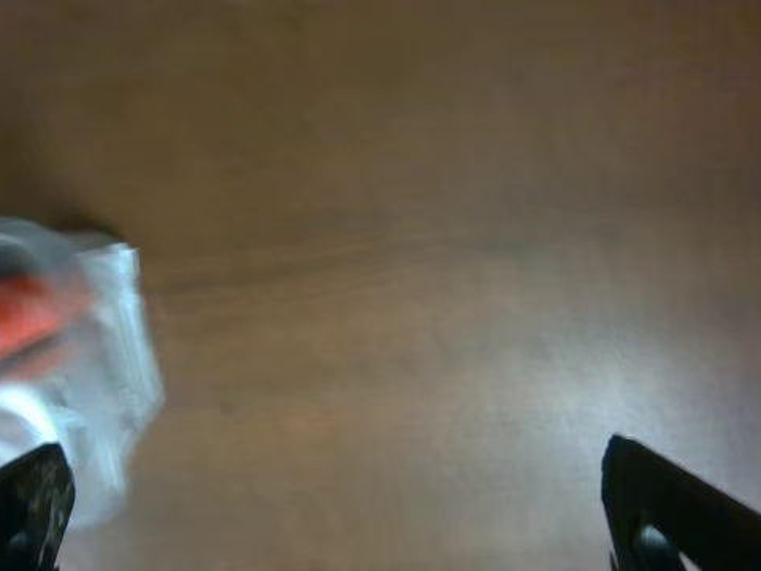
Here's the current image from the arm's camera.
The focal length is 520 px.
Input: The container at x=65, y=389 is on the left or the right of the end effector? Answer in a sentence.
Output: The answer is left.
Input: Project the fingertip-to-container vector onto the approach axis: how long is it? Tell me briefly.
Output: Approx. 4.1 inches.
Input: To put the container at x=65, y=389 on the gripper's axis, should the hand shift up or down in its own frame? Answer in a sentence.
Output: Shift down.
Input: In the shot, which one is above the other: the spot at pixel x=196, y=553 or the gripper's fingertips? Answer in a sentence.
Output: In the shot, the gripper's fingertips are above the spot at pixel x=196, y=553.
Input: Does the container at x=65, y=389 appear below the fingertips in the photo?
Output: No.
